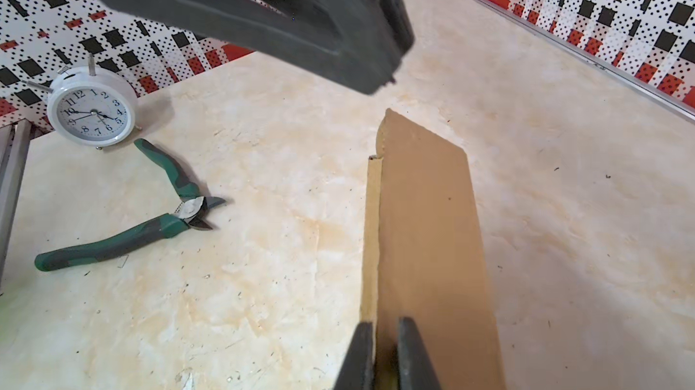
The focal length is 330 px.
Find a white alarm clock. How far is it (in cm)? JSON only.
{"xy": [93, 100], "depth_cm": 39.7}
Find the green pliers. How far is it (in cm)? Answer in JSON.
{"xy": [167, 224], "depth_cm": 32.7}
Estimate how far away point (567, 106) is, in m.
0.40
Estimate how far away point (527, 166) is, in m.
0.35
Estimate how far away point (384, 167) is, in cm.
13.5
